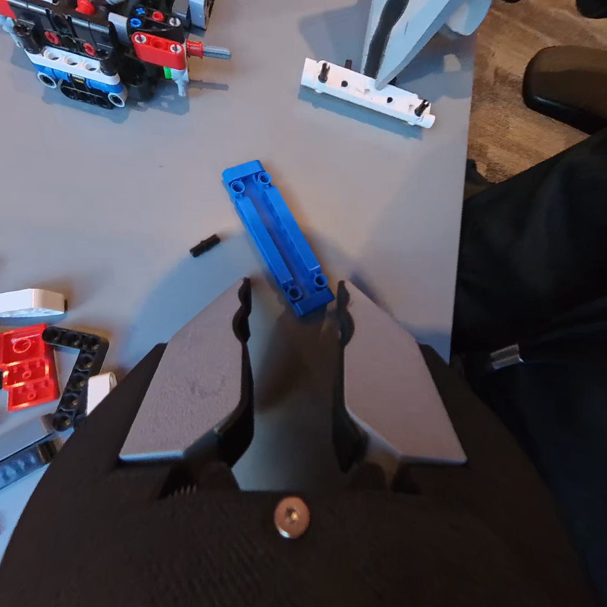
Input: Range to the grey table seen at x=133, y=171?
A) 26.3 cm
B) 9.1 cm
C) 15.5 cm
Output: C
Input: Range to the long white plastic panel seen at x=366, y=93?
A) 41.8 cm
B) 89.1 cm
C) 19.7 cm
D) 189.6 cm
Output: C
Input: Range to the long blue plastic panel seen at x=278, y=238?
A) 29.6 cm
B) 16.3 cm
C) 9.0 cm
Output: B
